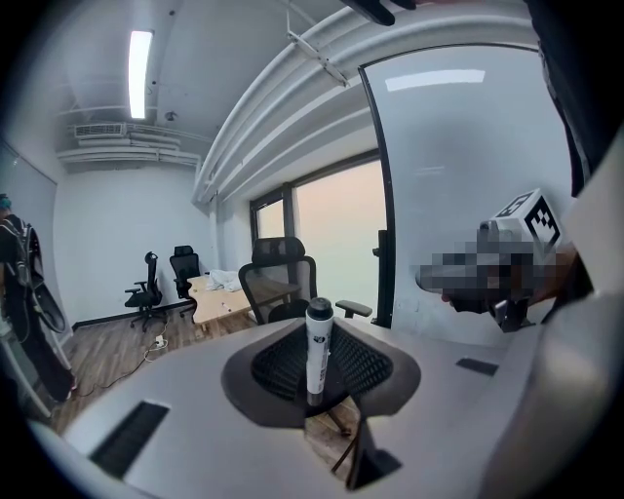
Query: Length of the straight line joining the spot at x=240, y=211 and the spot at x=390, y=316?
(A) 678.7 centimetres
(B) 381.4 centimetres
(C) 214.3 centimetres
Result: (C)
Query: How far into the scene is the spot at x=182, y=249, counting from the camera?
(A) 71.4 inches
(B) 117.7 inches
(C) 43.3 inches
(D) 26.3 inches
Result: (A)
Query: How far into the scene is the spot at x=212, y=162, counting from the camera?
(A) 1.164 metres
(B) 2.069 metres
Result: (A)
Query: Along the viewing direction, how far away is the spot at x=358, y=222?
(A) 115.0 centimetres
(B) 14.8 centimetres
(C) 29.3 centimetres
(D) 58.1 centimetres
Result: (A)
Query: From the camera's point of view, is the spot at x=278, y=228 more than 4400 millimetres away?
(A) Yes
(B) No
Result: (B)
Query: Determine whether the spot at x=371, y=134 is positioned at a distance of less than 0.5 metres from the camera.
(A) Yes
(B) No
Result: (B)
